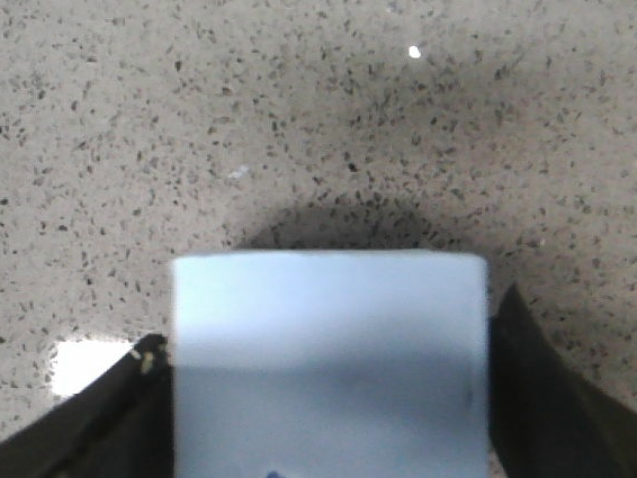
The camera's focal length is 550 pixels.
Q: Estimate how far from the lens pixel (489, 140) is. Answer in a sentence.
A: Seen from the camera, pixel (489, 140) lies at a depth of 166 mm.
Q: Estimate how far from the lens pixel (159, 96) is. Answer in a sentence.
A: Seen from the camera, pixel (159, 96) lies at a depth of 166 mm.
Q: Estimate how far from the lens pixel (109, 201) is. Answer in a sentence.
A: Seen from the camera, pixel (109, 201) lies at a depth of 166 mm.
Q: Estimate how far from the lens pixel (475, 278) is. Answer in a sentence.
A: Seen from the camera, pixel (475, 278) lies at a depth of 106 mm.
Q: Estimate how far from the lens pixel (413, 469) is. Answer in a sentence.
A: Seen from the camera, pixel (413, 469) lies at a depth of 105 mm.
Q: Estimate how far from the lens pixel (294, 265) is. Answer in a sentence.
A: Seen from the camera, pixel (294, 265) lies at a depth of 106 mm.
